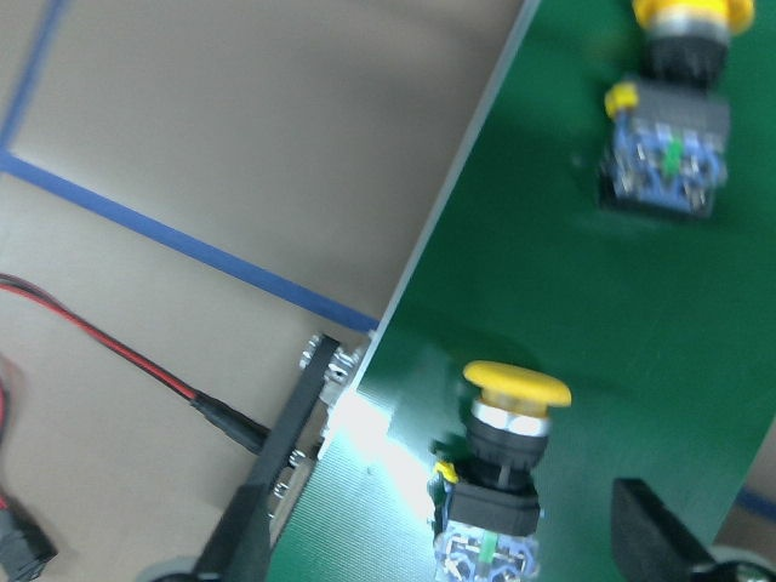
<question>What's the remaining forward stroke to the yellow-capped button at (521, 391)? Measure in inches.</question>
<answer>1.9</answer>
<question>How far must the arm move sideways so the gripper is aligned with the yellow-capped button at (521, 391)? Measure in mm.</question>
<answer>35 right</answer>
